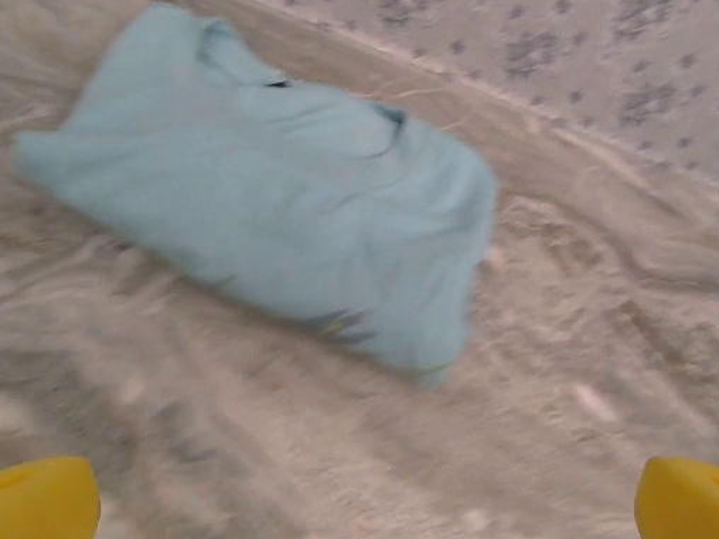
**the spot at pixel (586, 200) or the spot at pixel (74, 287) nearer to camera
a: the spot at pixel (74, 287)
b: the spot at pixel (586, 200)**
a

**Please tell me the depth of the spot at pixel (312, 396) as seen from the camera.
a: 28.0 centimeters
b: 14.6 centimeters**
a

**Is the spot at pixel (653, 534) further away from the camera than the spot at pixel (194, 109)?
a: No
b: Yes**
a

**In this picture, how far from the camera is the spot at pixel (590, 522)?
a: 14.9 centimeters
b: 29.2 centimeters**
b

